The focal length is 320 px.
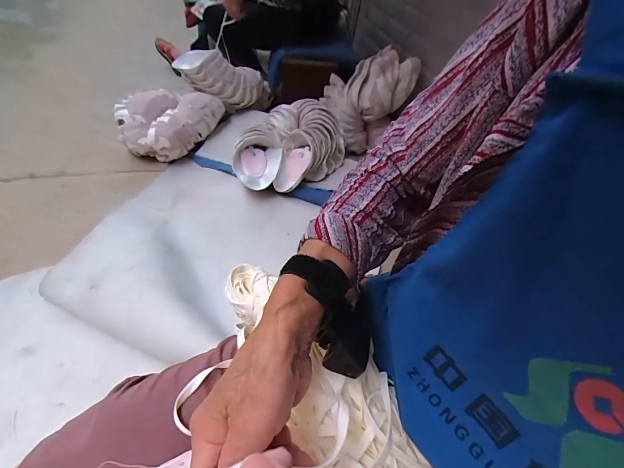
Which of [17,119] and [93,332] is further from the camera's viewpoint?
[17,119]

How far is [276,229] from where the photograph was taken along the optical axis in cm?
102.2

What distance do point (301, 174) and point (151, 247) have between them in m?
0.511

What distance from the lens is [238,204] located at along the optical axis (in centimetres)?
106.8

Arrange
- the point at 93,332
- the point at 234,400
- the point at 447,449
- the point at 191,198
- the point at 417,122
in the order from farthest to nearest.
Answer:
1. the point at 191,198
2. the point at 93,332
3. the point at 417,122
4. the point at 447,449
5. the point at 234,400

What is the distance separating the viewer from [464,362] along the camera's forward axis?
0.741 ft

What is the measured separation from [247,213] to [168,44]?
5.333 ft

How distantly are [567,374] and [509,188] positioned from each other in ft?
0.359

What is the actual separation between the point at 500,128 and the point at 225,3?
1.602 metres

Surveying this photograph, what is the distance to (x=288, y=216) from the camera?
104.7 cm

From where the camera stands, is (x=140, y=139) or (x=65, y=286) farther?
(x=140, y=139)

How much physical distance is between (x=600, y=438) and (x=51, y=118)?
1834 mm

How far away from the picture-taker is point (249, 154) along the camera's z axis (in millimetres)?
1104

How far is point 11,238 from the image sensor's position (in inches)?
35.66

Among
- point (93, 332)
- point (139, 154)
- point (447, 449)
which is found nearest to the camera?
point (447, 449)

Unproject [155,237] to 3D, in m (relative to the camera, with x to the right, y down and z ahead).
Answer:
(-0.424, 0.008, 0.864)

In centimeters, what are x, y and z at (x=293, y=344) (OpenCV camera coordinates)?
(-1.2, 7.3, 21.2)

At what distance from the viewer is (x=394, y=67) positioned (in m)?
1.156

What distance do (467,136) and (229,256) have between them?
2.611 ft

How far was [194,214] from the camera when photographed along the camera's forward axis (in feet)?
3.319

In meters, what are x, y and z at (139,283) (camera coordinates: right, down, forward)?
(-0.378, 0.107, 0.702)

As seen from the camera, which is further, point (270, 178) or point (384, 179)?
point (270, 178)

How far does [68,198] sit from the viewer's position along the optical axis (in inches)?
41.18
